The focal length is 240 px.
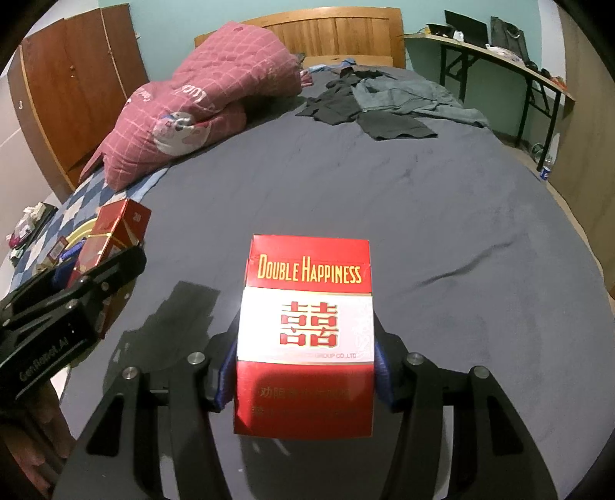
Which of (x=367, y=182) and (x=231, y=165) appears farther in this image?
(x=231, y=165)

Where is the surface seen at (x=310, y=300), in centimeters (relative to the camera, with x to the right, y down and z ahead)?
(0.2, 1.8, 9.3)

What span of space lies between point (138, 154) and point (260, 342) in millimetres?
512

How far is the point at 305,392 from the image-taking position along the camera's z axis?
0.261 ft

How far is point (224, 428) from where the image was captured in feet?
0.436

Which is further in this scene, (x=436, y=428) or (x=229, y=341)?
(x=229, y=341)

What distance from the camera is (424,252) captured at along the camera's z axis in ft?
0.656

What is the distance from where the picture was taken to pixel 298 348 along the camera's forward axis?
0.086 metres

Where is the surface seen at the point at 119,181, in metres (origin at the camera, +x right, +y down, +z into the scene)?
(-0.430, -0.169, 0.406)

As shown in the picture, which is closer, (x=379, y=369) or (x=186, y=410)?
(x=186, y=410)

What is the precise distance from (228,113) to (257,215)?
1.096 ft

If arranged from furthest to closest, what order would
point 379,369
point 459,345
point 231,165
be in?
point 231,165 > point 459,345 > point 379,369

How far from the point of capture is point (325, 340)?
0.287ft

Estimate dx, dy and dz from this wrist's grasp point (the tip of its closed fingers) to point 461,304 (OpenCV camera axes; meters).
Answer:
(0.125, 0.004, 0.028)

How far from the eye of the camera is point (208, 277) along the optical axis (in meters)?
0.227

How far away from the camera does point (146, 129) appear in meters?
0.359

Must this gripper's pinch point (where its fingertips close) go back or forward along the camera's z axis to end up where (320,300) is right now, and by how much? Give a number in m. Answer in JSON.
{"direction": "back", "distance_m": 0.036}

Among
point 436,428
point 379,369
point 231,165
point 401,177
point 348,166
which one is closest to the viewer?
point 436,428

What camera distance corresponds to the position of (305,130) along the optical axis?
436 millimetres

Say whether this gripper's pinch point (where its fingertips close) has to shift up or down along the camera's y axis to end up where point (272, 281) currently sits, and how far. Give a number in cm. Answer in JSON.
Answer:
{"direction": "up", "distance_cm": 2.5}

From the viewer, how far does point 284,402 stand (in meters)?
0.078

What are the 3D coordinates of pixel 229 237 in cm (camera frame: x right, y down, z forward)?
(-8.6, -2.0, 26.2)

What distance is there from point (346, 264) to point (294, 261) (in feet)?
0.073

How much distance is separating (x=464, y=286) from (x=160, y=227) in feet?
1.244

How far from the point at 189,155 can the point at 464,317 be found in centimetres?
56.4

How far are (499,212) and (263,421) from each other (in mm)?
307

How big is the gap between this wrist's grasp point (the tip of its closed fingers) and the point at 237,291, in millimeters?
104
